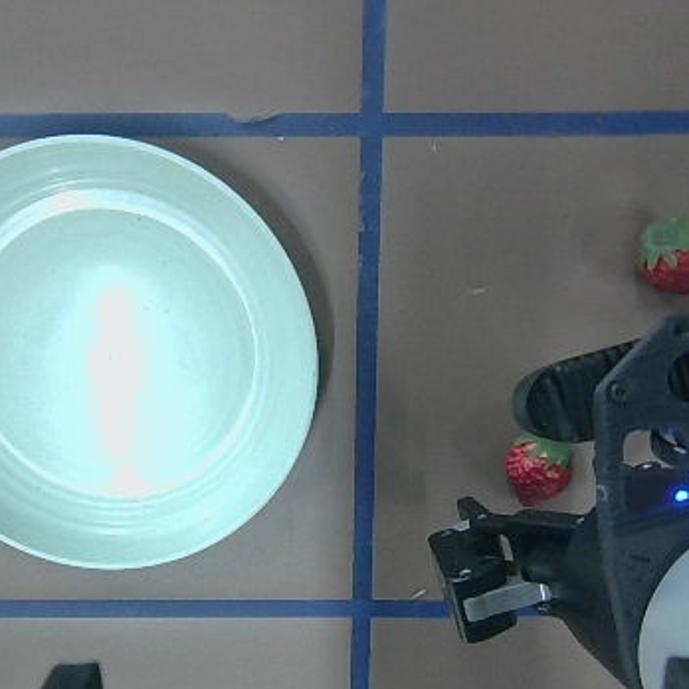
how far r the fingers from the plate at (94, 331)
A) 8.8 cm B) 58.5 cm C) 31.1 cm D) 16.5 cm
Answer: C
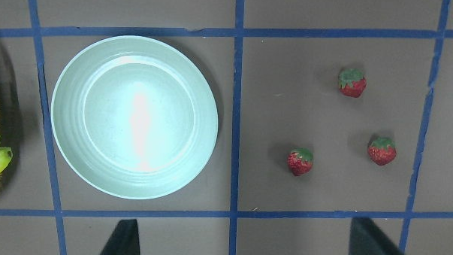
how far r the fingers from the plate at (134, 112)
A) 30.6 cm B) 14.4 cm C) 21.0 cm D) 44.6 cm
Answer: A
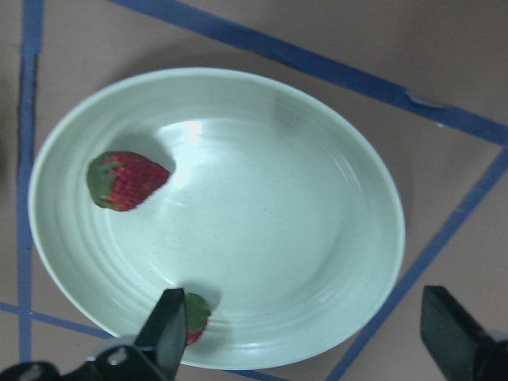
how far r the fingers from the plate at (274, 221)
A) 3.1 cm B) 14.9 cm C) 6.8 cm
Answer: C
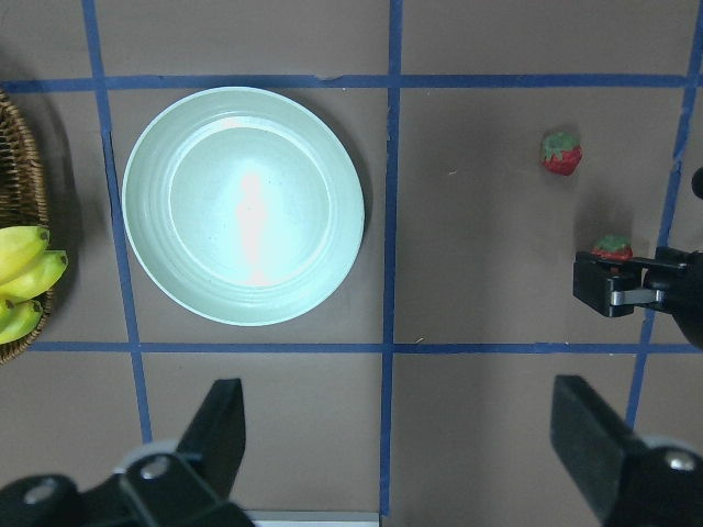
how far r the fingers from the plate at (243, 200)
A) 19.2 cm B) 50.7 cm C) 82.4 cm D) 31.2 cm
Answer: D
